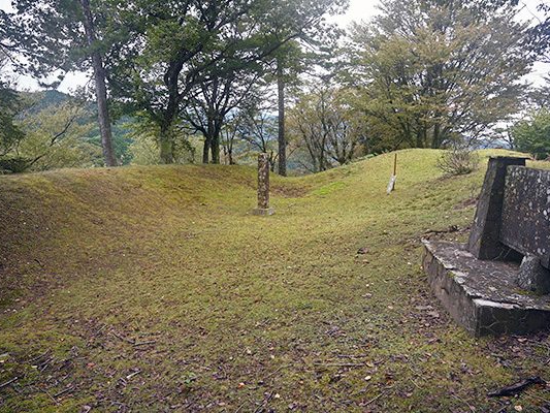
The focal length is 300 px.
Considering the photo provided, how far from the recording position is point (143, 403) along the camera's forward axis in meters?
2.35

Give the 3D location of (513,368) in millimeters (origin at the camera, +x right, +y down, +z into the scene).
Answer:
(1684, 1144, 2180)

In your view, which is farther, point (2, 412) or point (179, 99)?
point (179, 99)

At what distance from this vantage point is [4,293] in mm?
4324

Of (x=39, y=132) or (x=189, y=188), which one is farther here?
(x=39, y=132)

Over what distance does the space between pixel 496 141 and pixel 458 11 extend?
827 cm

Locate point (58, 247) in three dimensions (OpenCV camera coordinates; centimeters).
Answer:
(-421, 79, 575)

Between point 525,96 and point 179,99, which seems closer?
point 179,99

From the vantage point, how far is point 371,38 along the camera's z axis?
20.0 m

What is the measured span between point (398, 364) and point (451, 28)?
23052 mm

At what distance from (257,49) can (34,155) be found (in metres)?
12.8

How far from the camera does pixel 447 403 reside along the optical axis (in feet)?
6.49

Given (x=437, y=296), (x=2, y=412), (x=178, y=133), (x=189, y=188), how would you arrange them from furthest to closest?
(x=178, y=133) > (x=189, y=188) > (x=437, y=296) > (x=2, y=412)

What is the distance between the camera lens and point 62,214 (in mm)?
6809

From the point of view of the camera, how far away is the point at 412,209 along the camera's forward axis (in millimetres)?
8140

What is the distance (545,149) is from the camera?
1281 centimetres

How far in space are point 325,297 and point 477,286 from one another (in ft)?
5.19

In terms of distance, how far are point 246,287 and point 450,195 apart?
21.3 ft

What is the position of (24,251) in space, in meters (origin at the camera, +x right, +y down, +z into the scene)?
(-4.50, 0.81, 5.28)

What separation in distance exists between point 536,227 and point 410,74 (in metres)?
19.7

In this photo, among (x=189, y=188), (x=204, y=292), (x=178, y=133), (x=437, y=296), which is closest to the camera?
(x=437, y=296)

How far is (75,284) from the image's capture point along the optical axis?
482 cm

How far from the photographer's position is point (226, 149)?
2906cm
